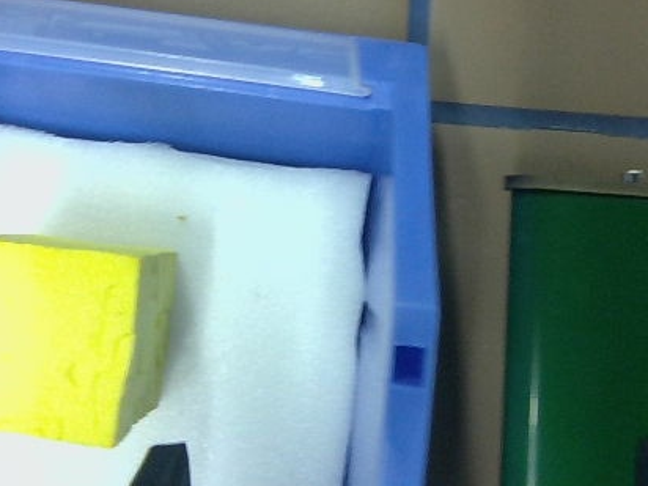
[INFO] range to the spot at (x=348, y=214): 29 centimetres
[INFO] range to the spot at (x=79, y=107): 28 centimetres
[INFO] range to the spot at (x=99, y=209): 29 centimetres
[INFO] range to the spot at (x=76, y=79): 26 centimetres
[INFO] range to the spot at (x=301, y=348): 29 centimetres
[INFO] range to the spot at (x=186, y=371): 30 centimetres
